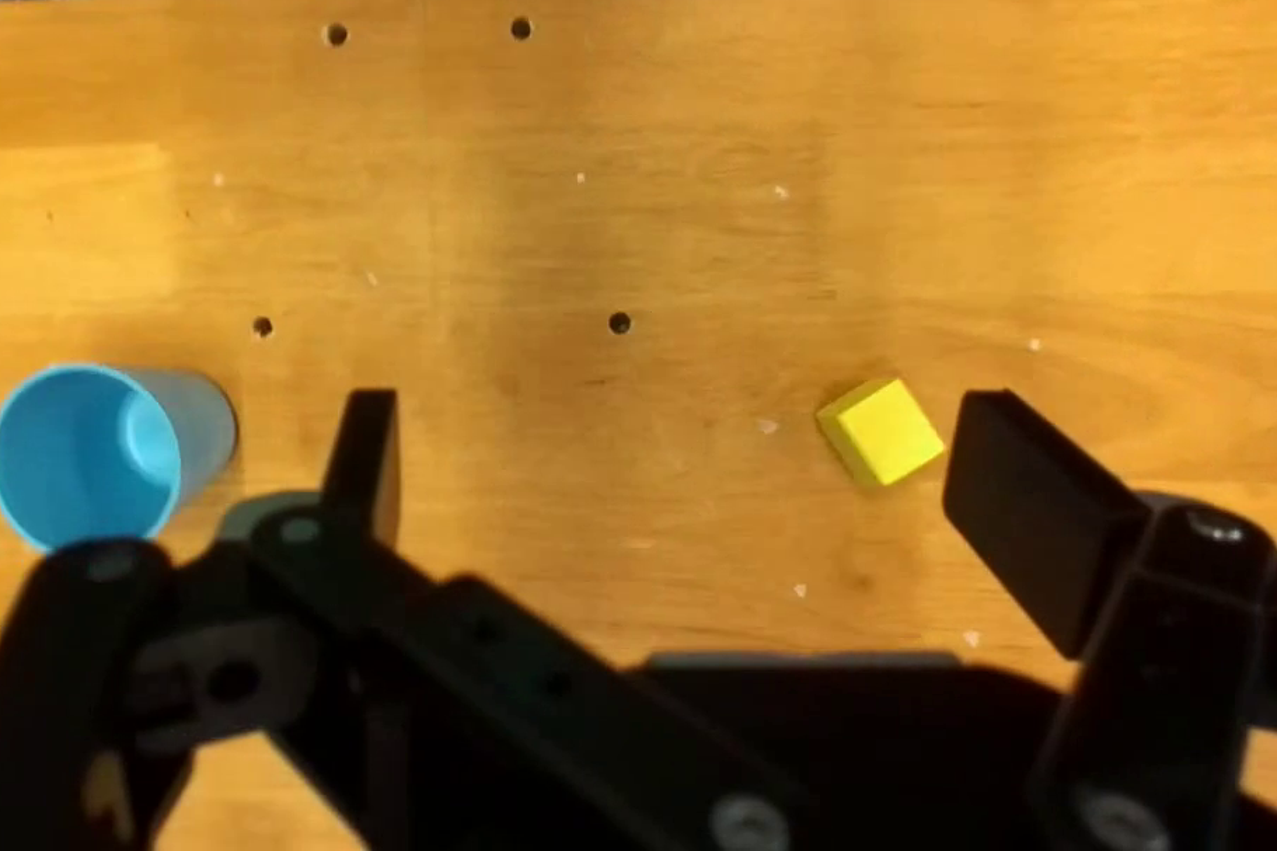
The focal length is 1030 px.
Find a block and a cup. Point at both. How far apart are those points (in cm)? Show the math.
Block: at (885, 431), depth ≈ 42.8 cm
Cup: at (108, 452), depth ≈ 48.9 cm
Difference in the image plane ≈ 34.7 cm
Depth difference = 48.9 - 42.8 = 6.1 cm
Total distance = sqrt(difference in the image plane^2 + depth difference^2) = sqrt(34.7^2 + 6.1^2) = 35.2 cm
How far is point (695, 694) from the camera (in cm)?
8.8
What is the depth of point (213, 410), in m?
0.47
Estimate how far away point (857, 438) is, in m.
0.43
